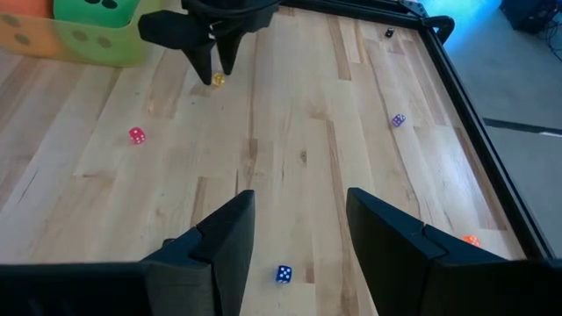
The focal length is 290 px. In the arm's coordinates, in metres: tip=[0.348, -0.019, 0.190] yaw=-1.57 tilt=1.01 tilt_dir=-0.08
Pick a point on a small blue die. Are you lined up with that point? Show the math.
Small blue die: pixel (284, 276)
Going straight down, the gripper lands at: (261, 301)
Error right in the picture ≈ 0.020 m
Error up in the picture ≈ 0.021 m
Picture right, in the arm's axes = (cos(yaw), sin(yaw)) = (cos(-1.57), sin(-1.57)) = (0.001, -1.000)
Picture up, in the arm's axes = (-sin(yaw), cos(yaw)) = (1.000, 0.001)
Move = error right × picture right + error up × picture up = 0.020 × (0.001, -1.000) + 0.021 × (1.000, 0.001) = (0.021, -0.020) m
Goal = tip + move = (0.348, -0.019) + (0.021, -0.020) = (0.369, -0.039) m
Distance to move = √(0.021² + (-0.020)²) = 0.029 m
Lined up (within 0.02 m)? 0.029 ≥ 0.02, so no
